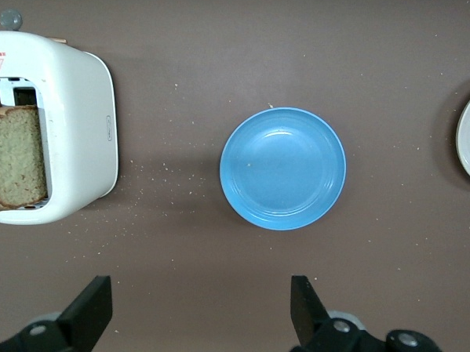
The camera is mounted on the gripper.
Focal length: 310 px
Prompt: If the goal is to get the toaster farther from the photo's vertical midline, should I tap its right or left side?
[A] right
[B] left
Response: [A]

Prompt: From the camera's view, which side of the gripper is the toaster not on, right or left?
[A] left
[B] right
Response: [B]

